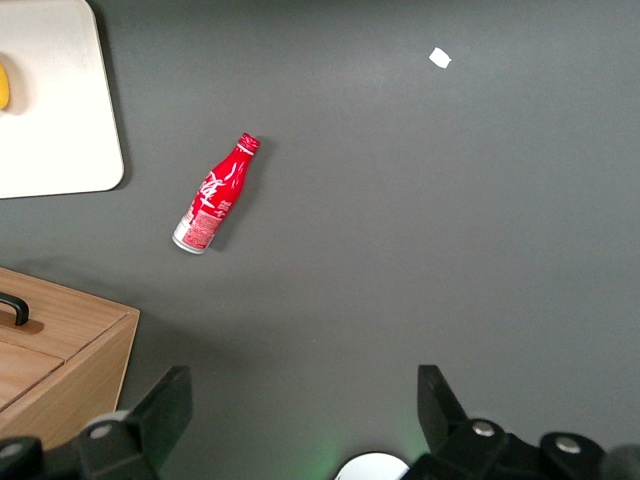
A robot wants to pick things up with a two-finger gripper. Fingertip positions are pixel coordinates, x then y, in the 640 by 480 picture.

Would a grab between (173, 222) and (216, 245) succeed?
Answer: No

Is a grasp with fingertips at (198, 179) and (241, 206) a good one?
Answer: Yes

